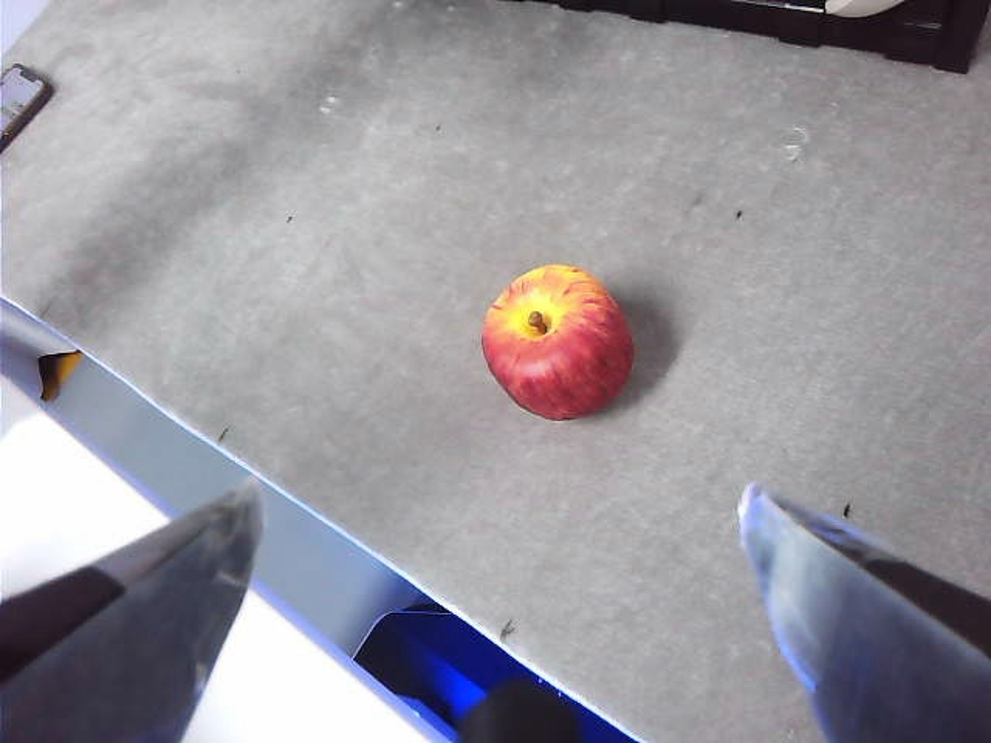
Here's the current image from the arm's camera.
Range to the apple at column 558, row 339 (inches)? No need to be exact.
12 inches
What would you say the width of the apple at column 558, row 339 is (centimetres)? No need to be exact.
7 centimetres
